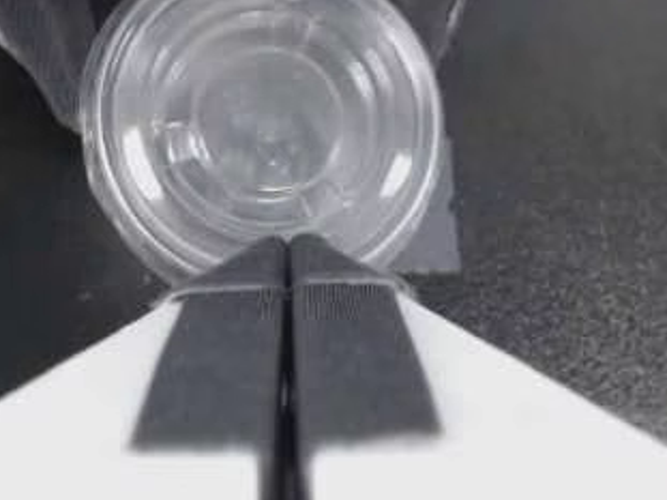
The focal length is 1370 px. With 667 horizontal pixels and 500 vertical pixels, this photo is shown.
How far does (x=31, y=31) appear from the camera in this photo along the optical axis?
156 mm

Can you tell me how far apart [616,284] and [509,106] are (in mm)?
30

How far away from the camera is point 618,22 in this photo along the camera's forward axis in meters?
0.210

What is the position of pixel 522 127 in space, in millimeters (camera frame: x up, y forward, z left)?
(18, 203, -28)

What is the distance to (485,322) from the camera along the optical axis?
0.639 ft

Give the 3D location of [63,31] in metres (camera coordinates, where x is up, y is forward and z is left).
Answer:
(0.025, 0.158, 0.031)

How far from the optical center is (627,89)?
0.208 meters

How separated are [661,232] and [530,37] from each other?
0.035 meters

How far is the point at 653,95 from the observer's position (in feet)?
0.682

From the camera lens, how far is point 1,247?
0.185 meters

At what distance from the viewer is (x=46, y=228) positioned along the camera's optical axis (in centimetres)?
18.7

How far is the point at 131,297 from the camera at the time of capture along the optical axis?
0.610 ft

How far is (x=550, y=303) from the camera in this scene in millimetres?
197

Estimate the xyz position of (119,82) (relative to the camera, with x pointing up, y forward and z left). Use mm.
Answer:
(17, 139, 22)
